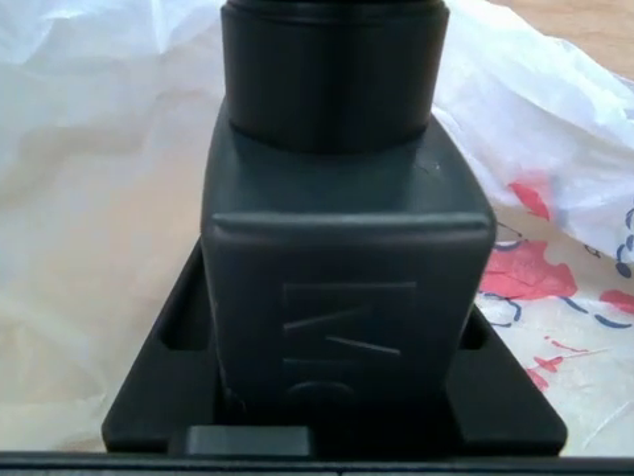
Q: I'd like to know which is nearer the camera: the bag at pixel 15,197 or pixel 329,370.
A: Pixel 329,370.
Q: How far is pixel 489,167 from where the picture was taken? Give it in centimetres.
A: Roughly 19.4cm.
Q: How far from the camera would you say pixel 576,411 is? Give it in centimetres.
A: Roughly 14.3cm.
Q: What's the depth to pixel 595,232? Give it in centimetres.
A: Roughly 18.0cm.
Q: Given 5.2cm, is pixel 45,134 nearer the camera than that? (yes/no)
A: No.
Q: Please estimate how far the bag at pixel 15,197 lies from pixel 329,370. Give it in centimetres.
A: Roughly 9.6cm.
